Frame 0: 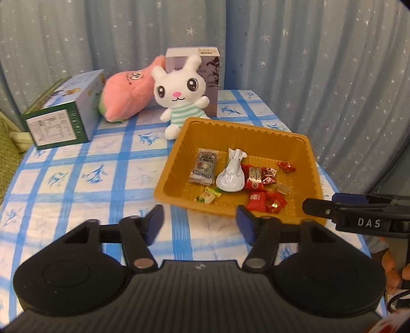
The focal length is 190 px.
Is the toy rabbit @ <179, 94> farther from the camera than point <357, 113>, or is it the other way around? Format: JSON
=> {"answer": "point <357, 113>"}
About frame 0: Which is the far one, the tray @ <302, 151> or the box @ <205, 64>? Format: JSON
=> {"answer": "box"}
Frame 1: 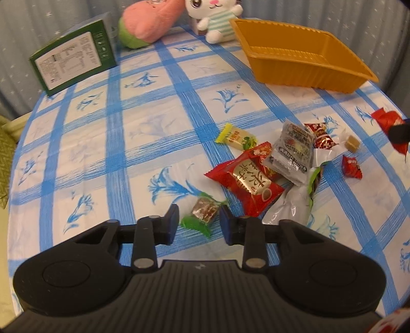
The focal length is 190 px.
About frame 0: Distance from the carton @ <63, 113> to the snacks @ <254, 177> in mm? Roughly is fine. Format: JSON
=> {"answer_mm": 464}
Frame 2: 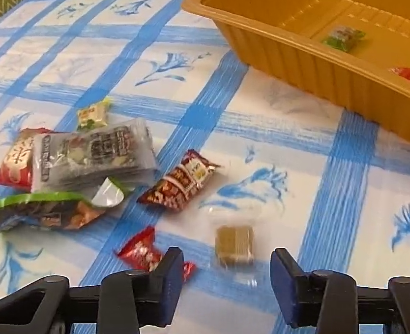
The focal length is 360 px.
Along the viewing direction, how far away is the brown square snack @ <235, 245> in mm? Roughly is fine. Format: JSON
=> {"answer_mm": 196}
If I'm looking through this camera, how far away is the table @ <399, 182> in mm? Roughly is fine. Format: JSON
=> {"answer_mm": 211}
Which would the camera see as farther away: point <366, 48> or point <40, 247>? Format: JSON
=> {"answer": "point <366, 48>"}
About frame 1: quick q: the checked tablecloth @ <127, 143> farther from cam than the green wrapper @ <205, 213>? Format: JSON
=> {"answer": true}
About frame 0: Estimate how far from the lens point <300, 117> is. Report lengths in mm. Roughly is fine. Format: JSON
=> {"answer_mm": 714}
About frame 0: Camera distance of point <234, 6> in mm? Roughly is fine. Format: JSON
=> {"answer_mm": 499}
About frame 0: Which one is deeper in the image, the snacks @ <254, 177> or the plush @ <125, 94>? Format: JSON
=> {"answer": "plush"}
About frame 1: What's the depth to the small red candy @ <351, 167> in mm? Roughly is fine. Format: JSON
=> {"answer_mm": 174}
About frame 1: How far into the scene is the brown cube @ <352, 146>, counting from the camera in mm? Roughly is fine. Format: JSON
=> {"answer_mm": 198}
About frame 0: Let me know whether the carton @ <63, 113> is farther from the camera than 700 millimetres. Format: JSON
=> {"answer": false}
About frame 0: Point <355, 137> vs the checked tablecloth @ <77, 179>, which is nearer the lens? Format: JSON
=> {"answer": "checked tablecloth @ <77, 179>"}
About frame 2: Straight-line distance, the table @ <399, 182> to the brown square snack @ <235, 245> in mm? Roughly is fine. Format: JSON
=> {"answer_mm": 112}
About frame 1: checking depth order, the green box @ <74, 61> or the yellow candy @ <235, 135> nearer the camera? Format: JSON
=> {"answer": "yellow candy"}
